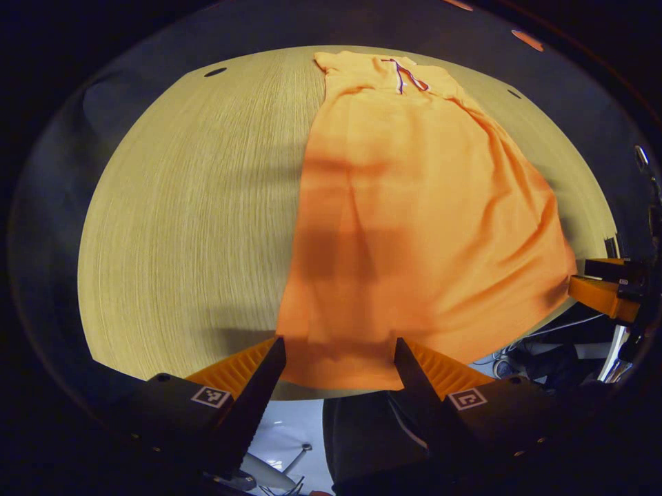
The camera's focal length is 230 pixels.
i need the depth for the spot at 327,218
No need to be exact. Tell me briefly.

Depth: 18 centimetres.

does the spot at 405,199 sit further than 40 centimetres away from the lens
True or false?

false

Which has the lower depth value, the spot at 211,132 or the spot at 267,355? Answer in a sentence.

The spot at 267,355 is closest.

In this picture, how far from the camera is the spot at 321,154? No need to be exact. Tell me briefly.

19 centimetres or so.

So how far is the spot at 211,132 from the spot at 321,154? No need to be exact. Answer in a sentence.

They're about 15 centimetres apart.

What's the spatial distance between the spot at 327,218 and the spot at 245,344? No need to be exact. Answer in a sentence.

It comes to 13 centimetres.

